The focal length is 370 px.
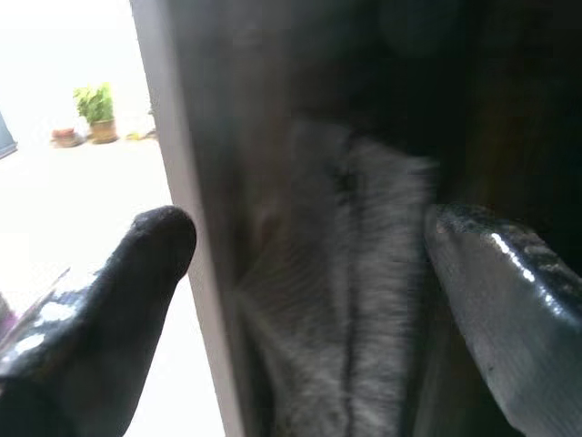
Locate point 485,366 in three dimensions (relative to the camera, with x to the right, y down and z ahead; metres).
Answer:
(0.038, 0.030, 0.072)

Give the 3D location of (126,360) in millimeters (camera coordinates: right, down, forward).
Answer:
(-29, 26, 65)

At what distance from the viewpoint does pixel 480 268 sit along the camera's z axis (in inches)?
2.89

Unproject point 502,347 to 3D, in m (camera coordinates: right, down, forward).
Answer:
(0.039, 0.025, 0.068)

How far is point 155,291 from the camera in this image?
76mm

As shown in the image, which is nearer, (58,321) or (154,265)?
(58,321)

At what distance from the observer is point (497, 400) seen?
69 mm

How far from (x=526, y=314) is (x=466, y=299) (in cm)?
1.6

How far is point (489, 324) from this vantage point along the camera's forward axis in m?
0.070

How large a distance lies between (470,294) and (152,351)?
6.6cm

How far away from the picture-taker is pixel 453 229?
0.276 ft

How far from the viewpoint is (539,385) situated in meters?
0.061

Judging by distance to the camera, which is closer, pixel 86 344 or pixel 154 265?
pixel 86 344

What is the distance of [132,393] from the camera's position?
67mm

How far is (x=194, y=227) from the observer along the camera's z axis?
0.105 metres

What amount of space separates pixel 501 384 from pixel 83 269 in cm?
7.9

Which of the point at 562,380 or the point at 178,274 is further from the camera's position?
the point at 178,274

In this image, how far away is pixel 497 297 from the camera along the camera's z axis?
68 millimetres
